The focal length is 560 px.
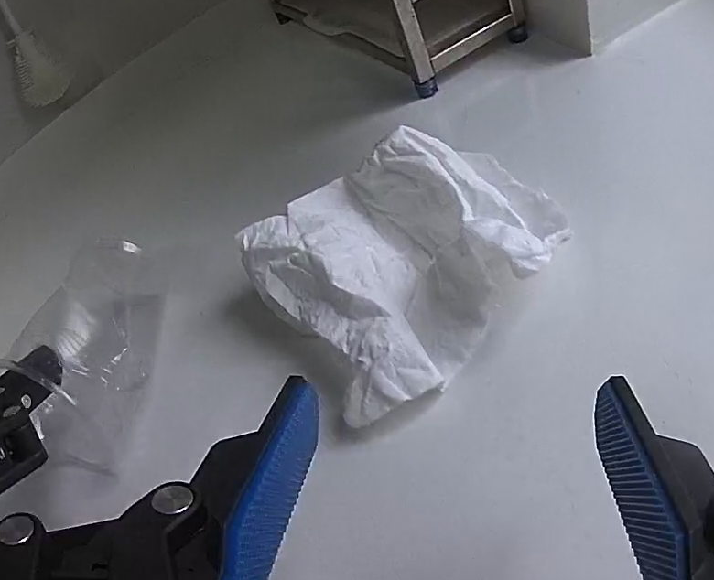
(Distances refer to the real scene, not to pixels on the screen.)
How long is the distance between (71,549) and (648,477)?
0.310 ft

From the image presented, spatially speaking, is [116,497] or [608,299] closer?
[608,299]

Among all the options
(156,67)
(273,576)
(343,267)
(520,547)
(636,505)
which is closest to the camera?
(636,505)

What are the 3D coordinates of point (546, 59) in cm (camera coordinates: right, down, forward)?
(10.2, -12.8, 28.1)

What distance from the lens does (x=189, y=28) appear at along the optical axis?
0.411 meters

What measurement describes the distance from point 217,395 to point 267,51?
0.290 meters

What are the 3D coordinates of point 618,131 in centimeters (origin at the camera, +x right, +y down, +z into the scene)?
(11.8, -7.3, 23.1)

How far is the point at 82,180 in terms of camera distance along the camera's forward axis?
0.389 meters

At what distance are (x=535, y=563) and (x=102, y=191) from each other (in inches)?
13.74

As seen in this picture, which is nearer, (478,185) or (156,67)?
(478,185)

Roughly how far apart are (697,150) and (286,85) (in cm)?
25.9

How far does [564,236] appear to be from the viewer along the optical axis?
205 mm

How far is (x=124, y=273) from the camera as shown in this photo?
0.950ft

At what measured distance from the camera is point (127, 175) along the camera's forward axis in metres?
0.364

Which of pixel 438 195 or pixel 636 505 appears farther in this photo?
pixel 438 195

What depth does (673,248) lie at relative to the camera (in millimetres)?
186

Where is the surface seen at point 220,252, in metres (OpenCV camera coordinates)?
(-0.069, -0.018, 0.276)

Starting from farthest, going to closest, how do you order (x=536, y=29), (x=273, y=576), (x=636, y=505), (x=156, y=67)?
1. (x=156, y=67)
2. (x=536, y=29)
3. (x=273, y=576)
4. (x=636, y=505)

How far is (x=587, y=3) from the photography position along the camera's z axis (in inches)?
9.78

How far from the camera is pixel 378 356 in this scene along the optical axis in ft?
0.610

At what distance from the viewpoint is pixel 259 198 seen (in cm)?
29.0

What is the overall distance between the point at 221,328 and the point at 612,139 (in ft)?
0.637
